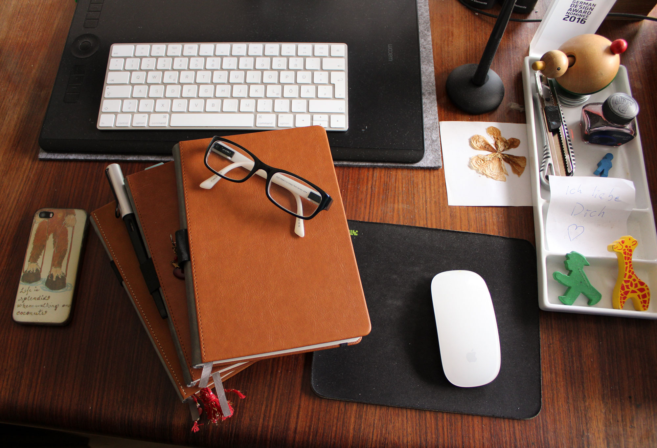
Distance between the white apple keyboard at x=224, y=87 and the black pen at x=134, y=234 please
Use metres. Tell me briefly.
About 0.19 meters apart.

What's the depth of the white apple keyboard at x=224, y=87 in this frame (metres)? Tell me briefly.
Around 0.50 meters.

Find the depth of the white apple magic mouse at x=465, y=328. Use metres. Answer in a sentence.
It's 0.41 meters away.

The white apple magic mouse at x=465, y=328 and the black eyeglasses at x=275, y=179: distance (metres)? Answer in a sentence.
That's roughly 0.23 meters.

From this vantage point, how far off is the black eyeglasses at x=275, y=179 (metres)? Tell me briefly.
Close to 0.41 meters.

please estimate depth for pixel x=568, y=338
Use metres. Answer in a sentence.
The camera is 0.43 meters from pixel x=568, y=338.

What's the z-distance of the black pen at x=134, y=234 from the camera (metres)? Tell me briefly.
Maybe 0.42 meters.

For this image, is the camera closer to pixel x=452, y=74 or not, when compared with pixel x=612, y=381? (yes/no)
No

